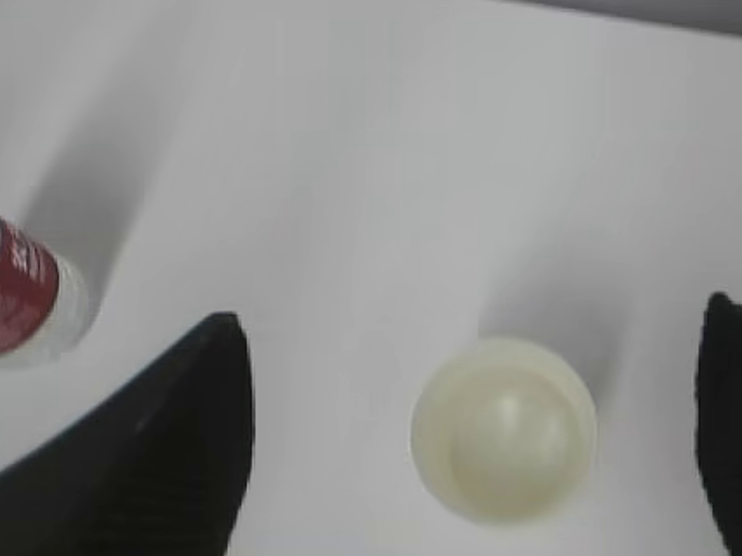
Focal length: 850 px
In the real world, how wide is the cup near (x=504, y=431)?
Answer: 75 mm
